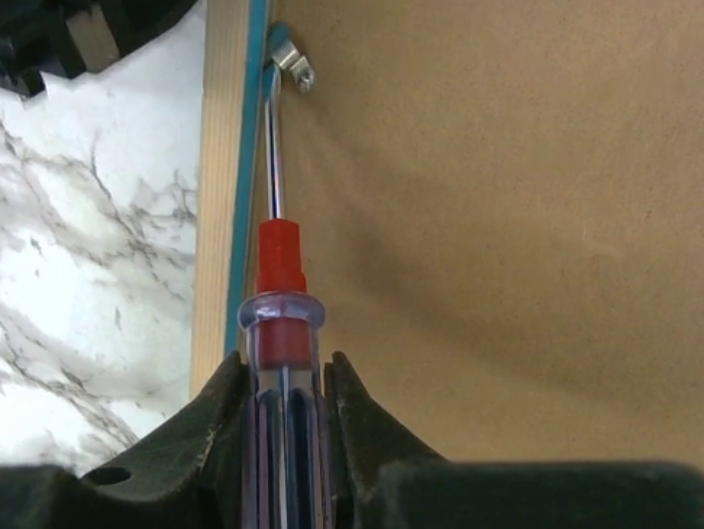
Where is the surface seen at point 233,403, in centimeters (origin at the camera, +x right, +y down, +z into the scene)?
(-2.2, 2.6, 10.3)

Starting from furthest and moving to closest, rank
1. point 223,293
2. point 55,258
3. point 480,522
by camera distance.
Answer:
point 55,258, point 223,293, point 480,522

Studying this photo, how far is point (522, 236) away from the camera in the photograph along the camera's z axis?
164mm

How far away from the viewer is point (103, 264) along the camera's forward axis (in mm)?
241

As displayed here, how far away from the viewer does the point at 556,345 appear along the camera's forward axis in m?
0.169

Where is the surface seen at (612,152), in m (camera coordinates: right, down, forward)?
(0.066, -0.028, 0.150)

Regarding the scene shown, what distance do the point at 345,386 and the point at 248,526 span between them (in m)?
0.032

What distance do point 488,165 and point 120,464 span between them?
0.408ft

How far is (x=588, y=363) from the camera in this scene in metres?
0.167

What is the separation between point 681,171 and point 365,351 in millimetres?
106

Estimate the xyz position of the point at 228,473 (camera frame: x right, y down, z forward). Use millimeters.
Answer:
(-16, 27, 71)

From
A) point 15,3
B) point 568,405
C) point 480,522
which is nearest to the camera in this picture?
point 480,522

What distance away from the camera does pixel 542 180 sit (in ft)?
0.518

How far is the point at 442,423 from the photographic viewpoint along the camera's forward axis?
192mm

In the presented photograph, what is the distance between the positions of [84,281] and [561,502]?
25.4 cm

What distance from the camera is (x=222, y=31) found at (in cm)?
16.8

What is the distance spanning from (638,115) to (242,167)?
11.2cm

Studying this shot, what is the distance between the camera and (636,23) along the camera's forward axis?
0.140m

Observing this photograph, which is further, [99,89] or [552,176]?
[99,89]

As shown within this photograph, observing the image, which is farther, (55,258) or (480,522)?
(55,258)

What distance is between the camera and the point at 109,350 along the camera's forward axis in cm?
25.5

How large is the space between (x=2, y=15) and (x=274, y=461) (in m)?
0.087

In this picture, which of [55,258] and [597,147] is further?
[55,258]
